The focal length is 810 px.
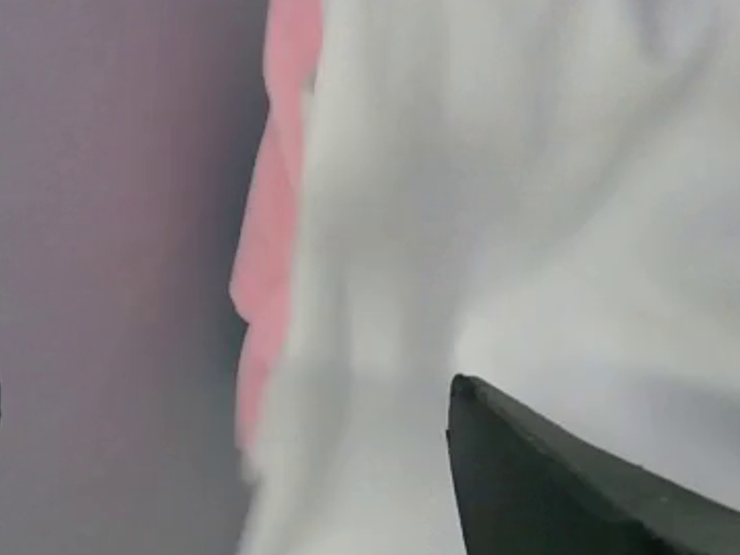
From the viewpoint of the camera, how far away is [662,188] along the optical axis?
21.6 cm

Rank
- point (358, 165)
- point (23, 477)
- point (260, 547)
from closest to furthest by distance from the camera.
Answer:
point (358, 165)
point (260, 547)
point (23, 477)

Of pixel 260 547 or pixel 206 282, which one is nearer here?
pixel 260 547

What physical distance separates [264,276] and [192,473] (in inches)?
5.25

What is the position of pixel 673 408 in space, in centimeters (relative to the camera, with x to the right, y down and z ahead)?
(7.7, 3.4, 21.9)

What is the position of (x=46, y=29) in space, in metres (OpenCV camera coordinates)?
(-0.108, -0.083, 0.258)

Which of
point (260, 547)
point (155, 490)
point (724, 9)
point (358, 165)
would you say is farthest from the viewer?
point (155, 490)

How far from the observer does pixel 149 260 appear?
0.320m

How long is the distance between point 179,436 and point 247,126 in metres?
0.143

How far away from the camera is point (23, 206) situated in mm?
267

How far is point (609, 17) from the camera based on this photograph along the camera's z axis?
217 millimetres

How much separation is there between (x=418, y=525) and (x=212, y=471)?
0.157 m

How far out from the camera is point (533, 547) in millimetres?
108

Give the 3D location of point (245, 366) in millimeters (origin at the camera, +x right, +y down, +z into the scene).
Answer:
(-47, 34, 299)

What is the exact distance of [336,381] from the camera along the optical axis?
26.1 centimetres

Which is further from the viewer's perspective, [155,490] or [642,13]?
[155,490]

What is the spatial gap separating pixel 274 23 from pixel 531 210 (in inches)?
3.89

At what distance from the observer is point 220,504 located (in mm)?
395

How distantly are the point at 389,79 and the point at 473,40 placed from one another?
1.03 inches

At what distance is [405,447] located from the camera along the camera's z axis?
0.851 feet

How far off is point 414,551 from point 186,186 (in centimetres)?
16.8

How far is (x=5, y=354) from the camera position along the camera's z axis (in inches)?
10.84

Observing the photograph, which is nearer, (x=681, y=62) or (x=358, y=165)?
(x=681, y=62)
